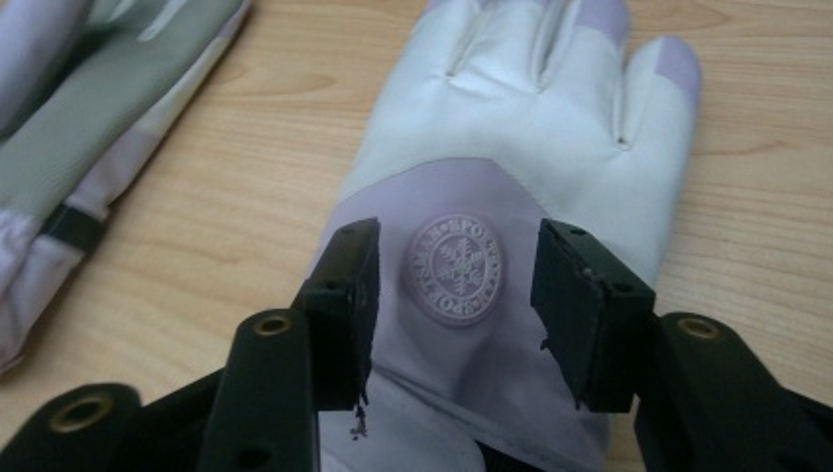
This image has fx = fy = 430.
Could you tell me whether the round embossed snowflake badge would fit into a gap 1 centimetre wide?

no

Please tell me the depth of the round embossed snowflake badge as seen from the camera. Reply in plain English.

It's about 9.9 centimetres away.

